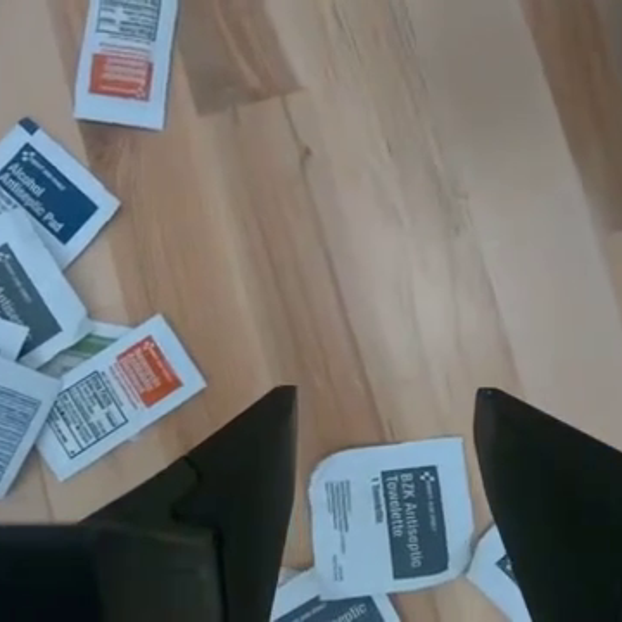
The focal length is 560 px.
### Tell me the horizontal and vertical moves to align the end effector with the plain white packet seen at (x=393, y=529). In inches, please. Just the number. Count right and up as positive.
(0.4, -3.3)

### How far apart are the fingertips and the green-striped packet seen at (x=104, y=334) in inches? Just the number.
5.2

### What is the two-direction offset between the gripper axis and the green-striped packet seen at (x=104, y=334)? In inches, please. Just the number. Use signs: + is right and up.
(-3.7, -0.9)

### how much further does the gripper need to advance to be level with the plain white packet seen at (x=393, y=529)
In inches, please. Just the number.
2.4

